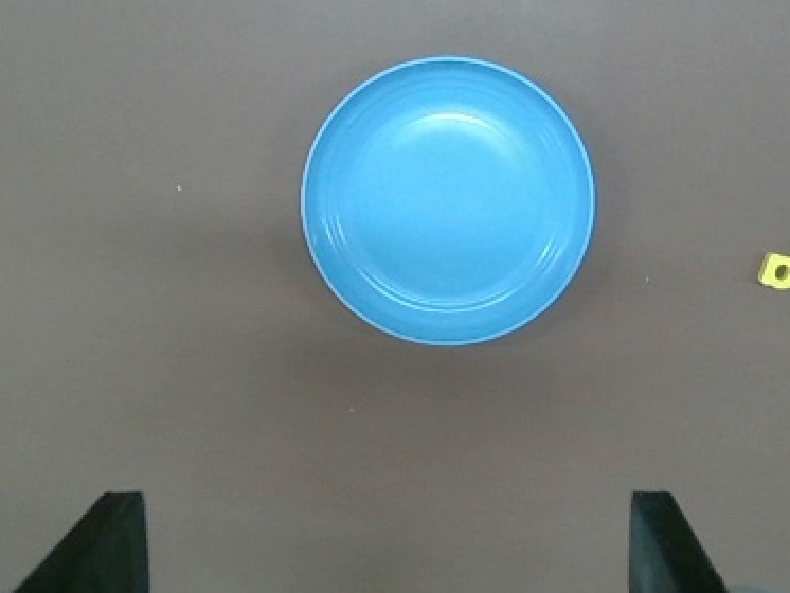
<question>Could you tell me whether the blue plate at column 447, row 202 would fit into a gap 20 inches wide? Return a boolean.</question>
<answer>true</answer>
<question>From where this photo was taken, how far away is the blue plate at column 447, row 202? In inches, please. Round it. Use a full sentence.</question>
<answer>In camera coordinates, the blue plate at column 447, row 202 has a depth of 22 inches.</answer>
